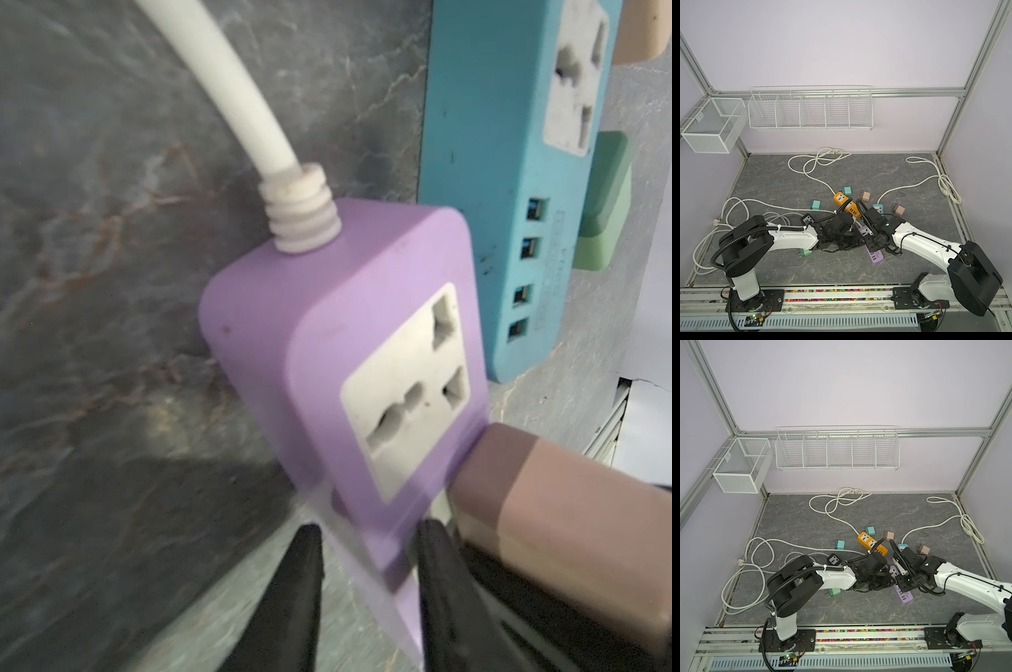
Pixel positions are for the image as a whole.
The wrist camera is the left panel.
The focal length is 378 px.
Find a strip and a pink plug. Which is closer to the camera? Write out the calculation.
Strip: pixel (340, 292), depth ≈ 5.8 cm
Pink plug: pixel (573, 524), depth ≈ 8.0 cm
Comparison: 5.8 < 8.0
Answer: strip
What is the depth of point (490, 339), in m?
0.102
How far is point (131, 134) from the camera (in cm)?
6.0
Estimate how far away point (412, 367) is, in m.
0.074
